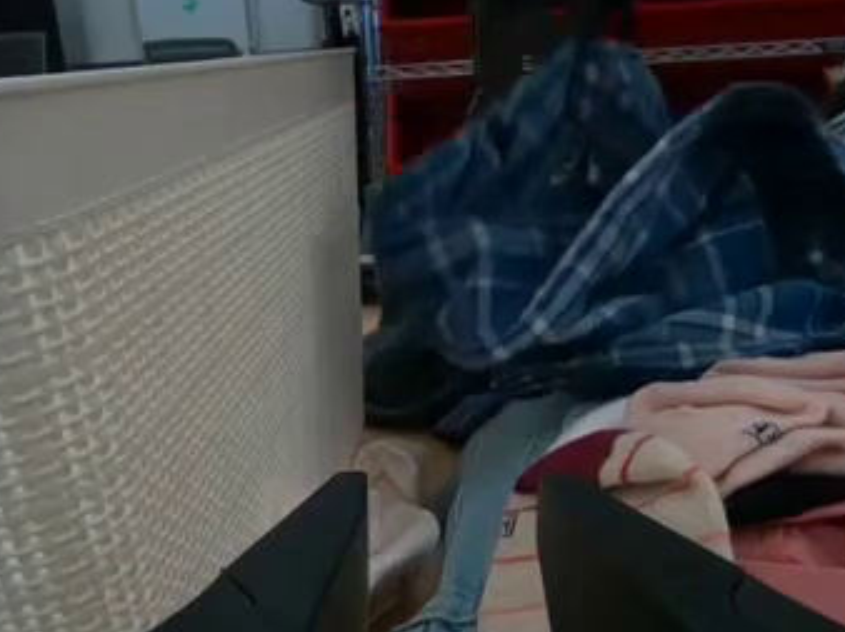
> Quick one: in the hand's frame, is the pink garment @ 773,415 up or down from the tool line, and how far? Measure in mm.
The up/down offset of the pink garment @ 773,415 from the tool axis, in the gripper frame, is 32 millimetres down.
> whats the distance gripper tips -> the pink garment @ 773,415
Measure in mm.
The distance from the fingertips to the pink garment @ 773,415 is 149 millimetres.
